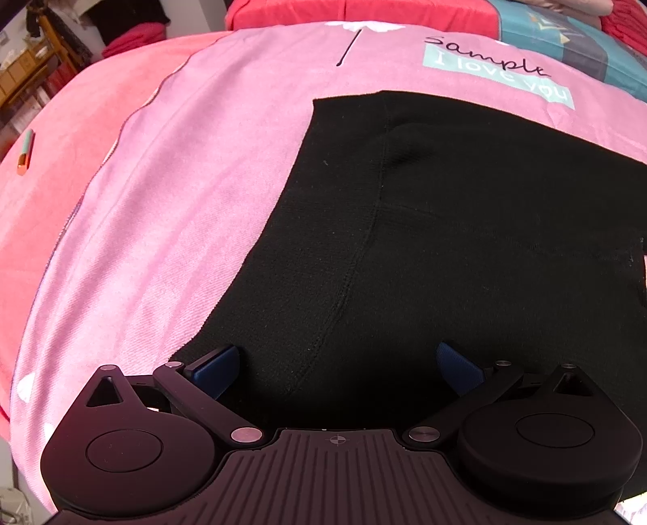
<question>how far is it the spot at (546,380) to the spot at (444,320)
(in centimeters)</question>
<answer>Around 7cm, point to point.</answer>
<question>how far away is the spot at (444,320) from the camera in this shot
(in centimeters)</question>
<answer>I'd estimate 14cm.</answer>
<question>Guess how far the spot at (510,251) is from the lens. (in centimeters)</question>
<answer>I'd estimate 15cm.</answer>
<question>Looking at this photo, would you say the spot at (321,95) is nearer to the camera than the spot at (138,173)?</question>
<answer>No</answer>
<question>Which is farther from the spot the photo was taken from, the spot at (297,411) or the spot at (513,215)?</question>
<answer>That's the spot at (513,215).</answer>
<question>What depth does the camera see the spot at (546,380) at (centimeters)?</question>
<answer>Its depth is about 7cm.</answer>
